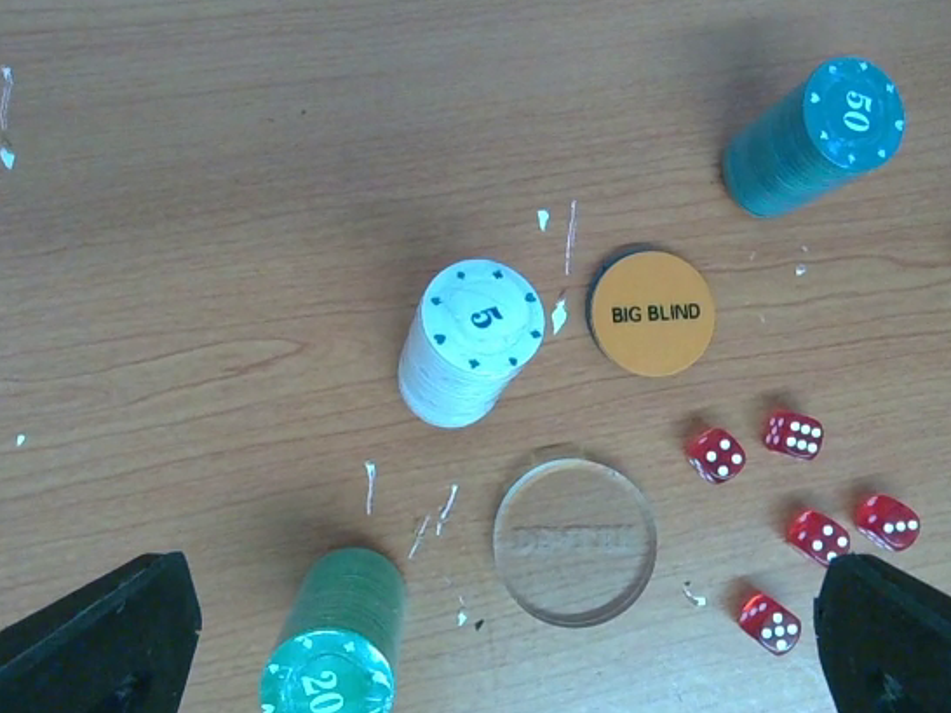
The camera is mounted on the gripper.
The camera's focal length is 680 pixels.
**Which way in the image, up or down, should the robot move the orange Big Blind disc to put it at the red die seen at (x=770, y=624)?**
down

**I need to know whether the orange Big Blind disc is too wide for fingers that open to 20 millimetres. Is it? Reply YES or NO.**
YES

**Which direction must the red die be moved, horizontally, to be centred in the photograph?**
left

